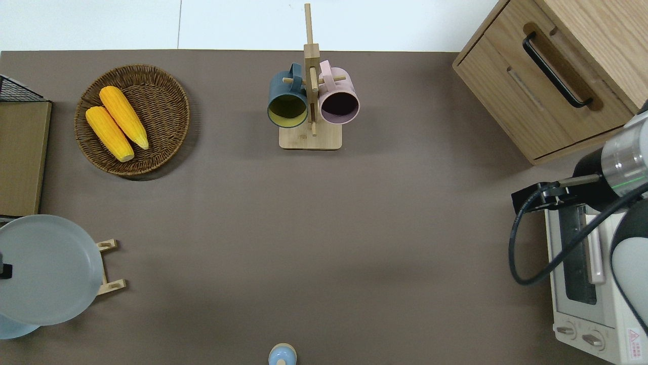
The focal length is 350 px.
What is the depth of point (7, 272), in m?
0.530
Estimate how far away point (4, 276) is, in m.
0.531
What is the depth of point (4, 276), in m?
0.530
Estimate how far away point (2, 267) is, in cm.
52.3
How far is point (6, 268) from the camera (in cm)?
52.9
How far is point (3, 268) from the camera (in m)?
0.524
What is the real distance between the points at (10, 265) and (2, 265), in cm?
1.4
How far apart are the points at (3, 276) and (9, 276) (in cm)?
1.0
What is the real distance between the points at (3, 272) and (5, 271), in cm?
0.5
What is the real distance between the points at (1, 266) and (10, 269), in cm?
1.6
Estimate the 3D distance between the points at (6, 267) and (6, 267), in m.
0.001
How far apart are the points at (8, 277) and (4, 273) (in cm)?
1.4
